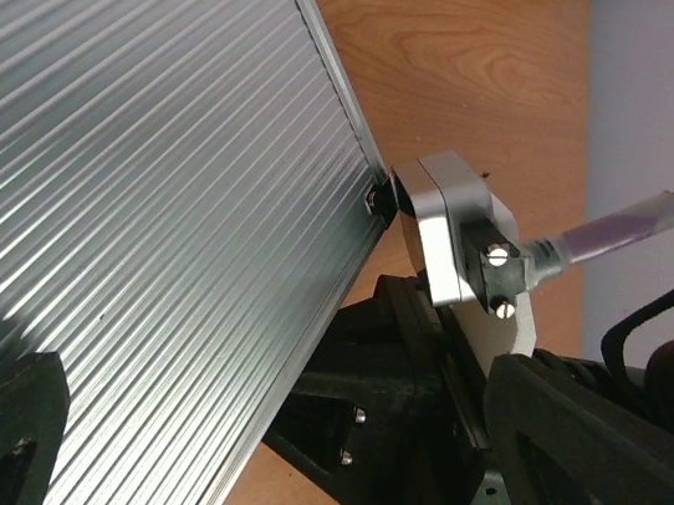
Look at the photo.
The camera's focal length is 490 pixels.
1. Which horizontal and vertical shift centers the end effector on the small silver ribbed aluminium case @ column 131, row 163? Measure in mm.
The offset is 32 millimetres to the left and 35 millimetres up.
2. Tell me how far into the scene the small silver ribbed aluminium case sits, measured from the camera. Measure in mm.
Estimated at 109 millimetres.
